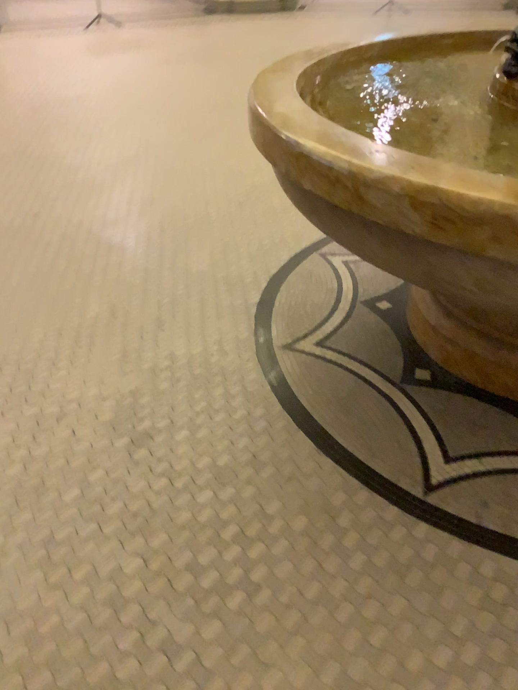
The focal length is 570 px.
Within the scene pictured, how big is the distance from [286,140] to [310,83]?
0.71m

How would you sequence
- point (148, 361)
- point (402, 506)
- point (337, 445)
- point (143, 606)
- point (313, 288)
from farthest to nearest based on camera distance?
point (313, 288)
point (148, 361)
point (337, 445)
point (402, 506)
point (143, 606)

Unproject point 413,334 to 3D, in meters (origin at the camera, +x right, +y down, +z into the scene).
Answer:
(0.53, -0.01, 1.94)

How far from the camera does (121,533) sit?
136 cm

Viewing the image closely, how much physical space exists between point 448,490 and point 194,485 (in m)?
0.64

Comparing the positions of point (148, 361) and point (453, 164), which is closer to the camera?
point (453, 164)

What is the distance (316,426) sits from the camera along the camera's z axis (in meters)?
1.63

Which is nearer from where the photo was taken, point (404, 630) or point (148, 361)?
point (404, 630)

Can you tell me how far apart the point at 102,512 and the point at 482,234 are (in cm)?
108

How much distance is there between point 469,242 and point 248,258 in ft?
5.19

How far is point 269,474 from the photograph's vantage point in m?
1.50

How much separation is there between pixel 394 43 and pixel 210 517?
1.84 metres

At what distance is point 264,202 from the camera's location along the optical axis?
296 cm

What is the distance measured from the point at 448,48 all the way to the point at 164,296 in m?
1.44

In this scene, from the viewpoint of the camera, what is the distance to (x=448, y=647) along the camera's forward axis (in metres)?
1.12

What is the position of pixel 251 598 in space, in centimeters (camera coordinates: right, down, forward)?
(-1, 56, 122)

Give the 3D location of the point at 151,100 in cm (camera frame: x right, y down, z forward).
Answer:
(-92, -205, 491)

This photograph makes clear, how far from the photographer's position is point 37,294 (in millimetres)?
2281

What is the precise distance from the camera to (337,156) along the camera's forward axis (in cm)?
111

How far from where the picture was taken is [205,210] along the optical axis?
2908 mm

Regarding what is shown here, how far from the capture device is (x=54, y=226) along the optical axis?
2814mm

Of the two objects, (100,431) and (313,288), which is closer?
(100,431)

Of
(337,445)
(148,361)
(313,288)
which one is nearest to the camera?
(337,445)
